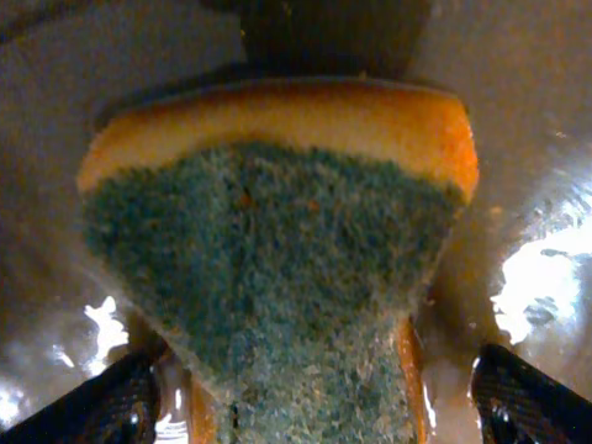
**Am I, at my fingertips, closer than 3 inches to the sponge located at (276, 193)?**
Yes.

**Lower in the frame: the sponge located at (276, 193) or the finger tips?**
The finger tips.

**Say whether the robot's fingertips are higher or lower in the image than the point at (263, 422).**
Higher.

